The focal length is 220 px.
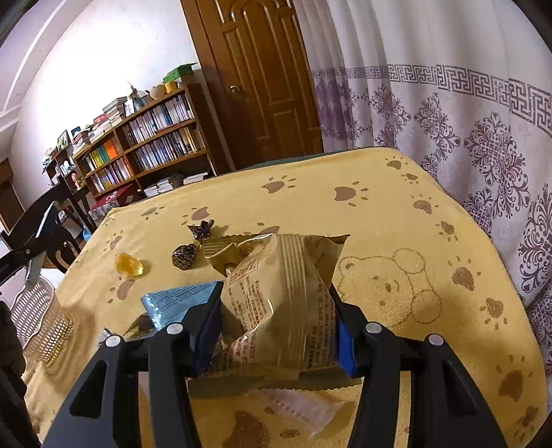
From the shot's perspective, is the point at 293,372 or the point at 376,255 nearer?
the point at 293,372

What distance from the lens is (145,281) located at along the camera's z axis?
283 mm

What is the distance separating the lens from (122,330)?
0.216 meters

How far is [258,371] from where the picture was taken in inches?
3.12

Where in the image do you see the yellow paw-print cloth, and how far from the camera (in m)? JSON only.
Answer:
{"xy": [401, 215], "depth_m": 0.264}

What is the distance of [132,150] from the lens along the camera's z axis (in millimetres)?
1527

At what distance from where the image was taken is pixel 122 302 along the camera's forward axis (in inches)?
10.10

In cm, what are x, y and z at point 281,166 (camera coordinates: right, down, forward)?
(1.2, -12.4, 46.4)

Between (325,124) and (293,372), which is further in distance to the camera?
(325,124)

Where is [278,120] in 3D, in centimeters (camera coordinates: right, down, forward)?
(2.1, -79.6, 155.5)

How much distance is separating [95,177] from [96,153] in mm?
291

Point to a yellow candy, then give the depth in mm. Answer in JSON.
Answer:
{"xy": [130, 265], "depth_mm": 290}

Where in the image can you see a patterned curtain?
(473,137)

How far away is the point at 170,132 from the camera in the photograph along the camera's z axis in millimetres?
1475

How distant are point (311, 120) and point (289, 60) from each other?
1.662ft

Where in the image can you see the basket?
(33,312)

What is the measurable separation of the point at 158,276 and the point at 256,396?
22.2cm

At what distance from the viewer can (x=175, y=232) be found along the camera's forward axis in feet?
1.194

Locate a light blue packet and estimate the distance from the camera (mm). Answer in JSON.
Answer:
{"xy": [176, 299], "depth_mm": 164}

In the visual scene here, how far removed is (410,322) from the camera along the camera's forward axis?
0.516 feet

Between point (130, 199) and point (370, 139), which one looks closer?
point (370, 139)

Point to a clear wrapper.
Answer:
(305, 405)

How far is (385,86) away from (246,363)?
87.4 centimetres
